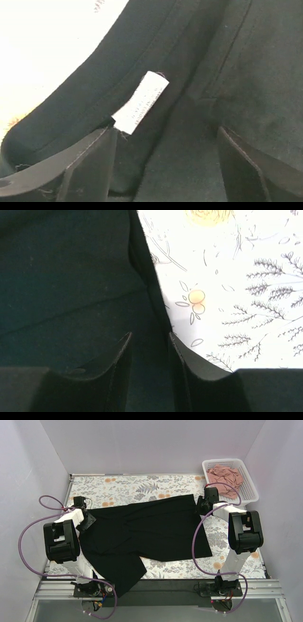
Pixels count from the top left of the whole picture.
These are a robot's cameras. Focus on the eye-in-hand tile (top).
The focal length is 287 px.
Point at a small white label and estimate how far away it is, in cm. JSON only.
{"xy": [142, 103], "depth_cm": 13.8}
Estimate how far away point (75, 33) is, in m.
0.131
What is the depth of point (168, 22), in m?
0.127
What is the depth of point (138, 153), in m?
0.150
